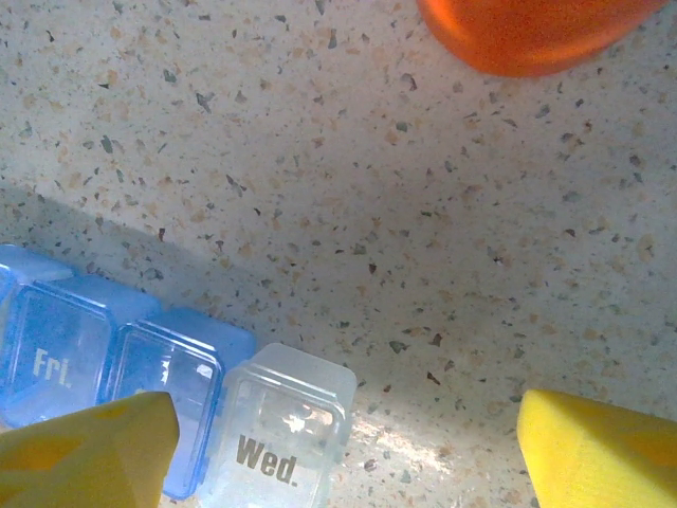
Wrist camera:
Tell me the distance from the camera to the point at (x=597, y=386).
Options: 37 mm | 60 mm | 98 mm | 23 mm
98 mm
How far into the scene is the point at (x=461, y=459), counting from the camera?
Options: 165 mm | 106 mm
106 mm
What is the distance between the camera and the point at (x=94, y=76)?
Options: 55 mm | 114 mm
114 mm
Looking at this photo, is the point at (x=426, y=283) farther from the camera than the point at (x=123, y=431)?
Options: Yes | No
Yes
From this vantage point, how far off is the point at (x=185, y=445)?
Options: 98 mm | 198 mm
98 mm
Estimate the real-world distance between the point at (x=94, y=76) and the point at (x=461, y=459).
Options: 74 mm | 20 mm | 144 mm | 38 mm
144 mm
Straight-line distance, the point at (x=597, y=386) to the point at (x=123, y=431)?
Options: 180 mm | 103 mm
103 mm
